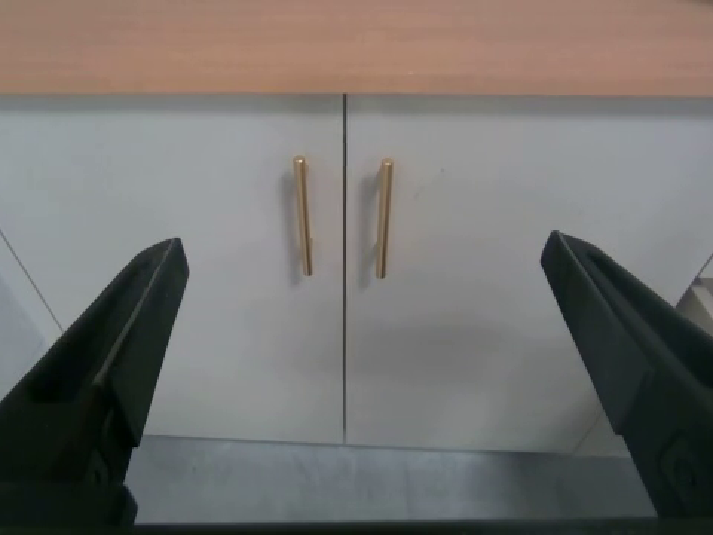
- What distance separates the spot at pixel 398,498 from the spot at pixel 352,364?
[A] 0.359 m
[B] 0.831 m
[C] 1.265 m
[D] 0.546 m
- [A]
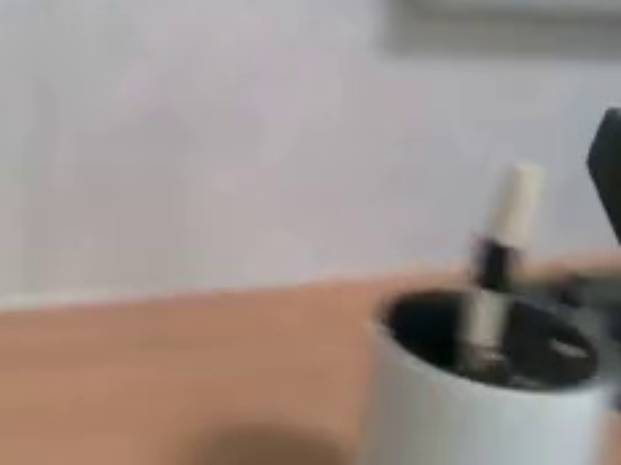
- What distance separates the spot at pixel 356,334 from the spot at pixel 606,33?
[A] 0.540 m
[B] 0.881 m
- [A]
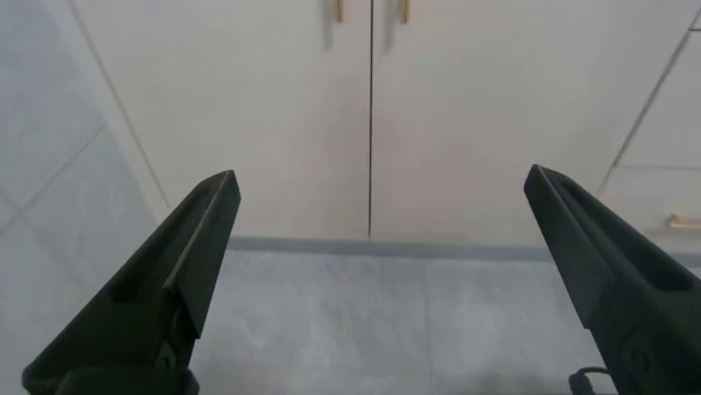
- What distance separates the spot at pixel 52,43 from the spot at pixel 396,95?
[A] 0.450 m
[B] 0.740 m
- [A]
